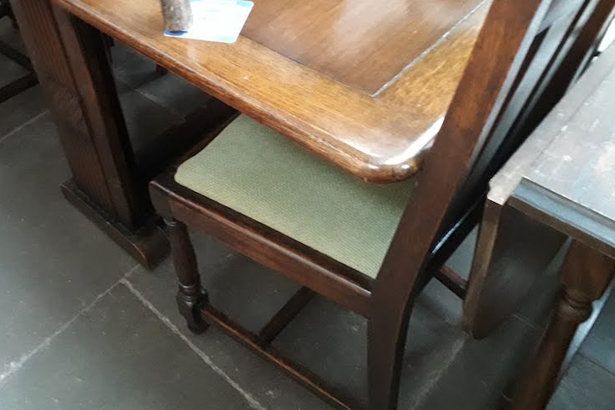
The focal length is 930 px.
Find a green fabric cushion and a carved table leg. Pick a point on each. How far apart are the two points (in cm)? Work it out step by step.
Green fabric cushion: at (298, 194), depth ≈ 145.6 cm
Carved table leg: at (90, 123), depth ≈ 179.4 cm
Gap in the image plane ≈ 38.6 cm
Depth gap = 179.4 - 145.6 = 33.8 cm
Distance = sqrt(gap in the image plane^2 + depth gap^2) = sqrt(38.6^2 + 33.8^2) = 51.3 cm
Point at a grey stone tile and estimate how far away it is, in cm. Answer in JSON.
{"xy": [7, 245], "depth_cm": 204.1}
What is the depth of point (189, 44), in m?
1.319
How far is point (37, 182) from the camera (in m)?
2.179
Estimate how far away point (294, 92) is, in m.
1.241
